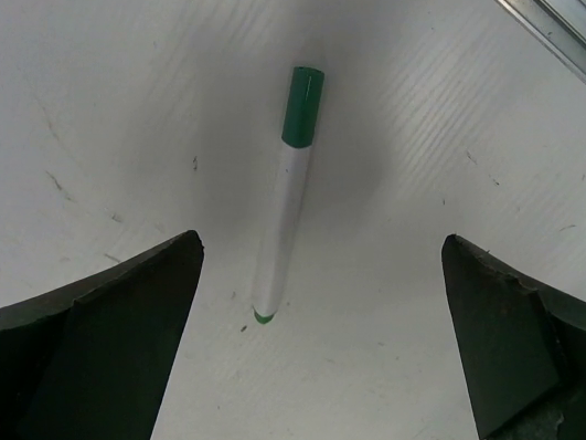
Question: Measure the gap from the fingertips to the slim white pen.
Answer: 5.4 centimetres

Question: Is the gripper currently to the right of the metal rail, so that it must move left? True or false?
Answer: false

